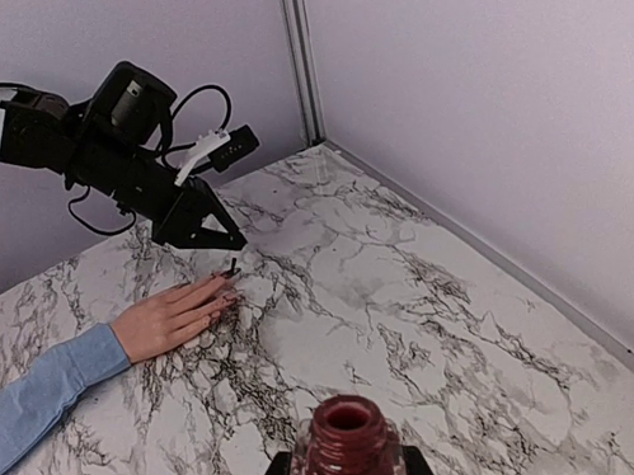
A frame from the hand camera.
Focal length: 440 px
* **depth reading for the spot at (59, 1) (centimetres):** 51
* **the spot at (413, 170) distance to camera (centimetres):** 62
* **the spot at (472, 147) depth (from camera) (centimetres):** 49
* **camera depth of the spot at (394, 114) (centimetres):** 60
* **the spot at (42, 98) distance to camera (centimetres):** 37
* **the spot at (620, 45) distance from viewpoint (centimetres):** 27
